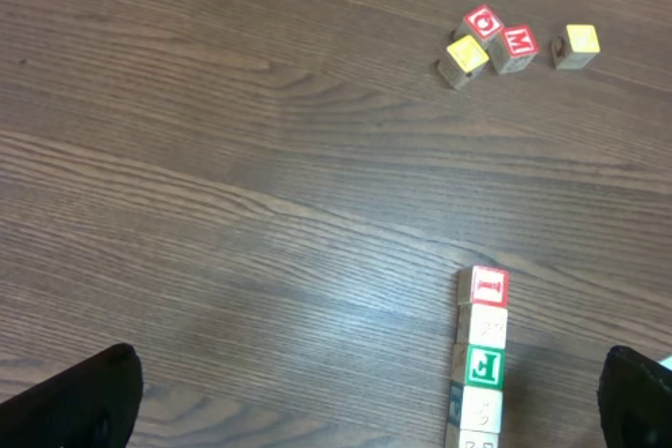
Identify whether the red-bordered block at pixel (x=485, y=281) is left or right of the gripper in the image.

right

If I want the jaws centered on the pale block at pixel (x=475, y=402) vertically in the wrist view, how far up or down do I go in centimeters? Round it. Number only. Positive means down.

19

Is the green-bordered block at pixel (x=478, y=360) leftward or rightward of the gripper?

right

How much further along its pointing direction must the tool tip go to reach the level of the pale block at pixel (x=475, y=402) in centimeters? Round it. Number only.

16

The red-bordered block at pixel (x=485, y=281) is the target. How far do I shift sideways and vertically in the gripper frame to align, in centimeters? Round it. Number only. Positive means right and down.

(9, 13)

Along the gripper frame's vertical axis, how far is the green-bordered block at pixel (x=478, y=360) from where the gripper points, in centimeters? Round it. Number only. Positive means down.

17

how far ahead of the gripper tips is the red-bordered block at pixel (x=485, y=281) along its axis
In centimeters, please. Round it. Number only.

22

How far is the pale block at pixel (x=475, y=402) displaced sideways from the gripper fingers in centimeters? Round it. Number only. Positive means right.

8

